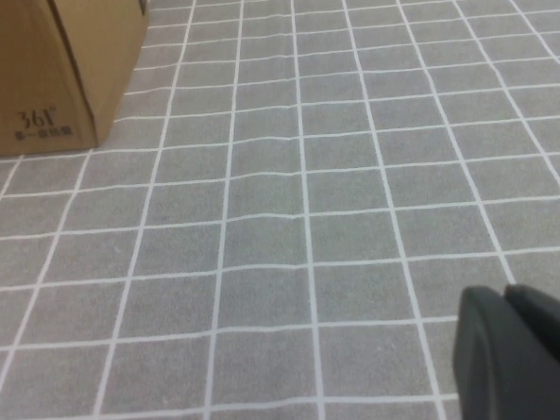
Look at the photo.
**Of pixel [456, 14] and pixel [374, 89], which sits deeper in the scene?**
pixel [456, 14]

**Depth check: which is nearer the camera, pixel [409, 241] or pixel [537, 119]?**
pixel [409, 241]

**how far away is pixel [355, 244] from the camera in this shot
Round it.**
approximately 12 inches

**Can you tell how far pixel [196, 418] is from the camera? Round it.**
approximately 9 inches

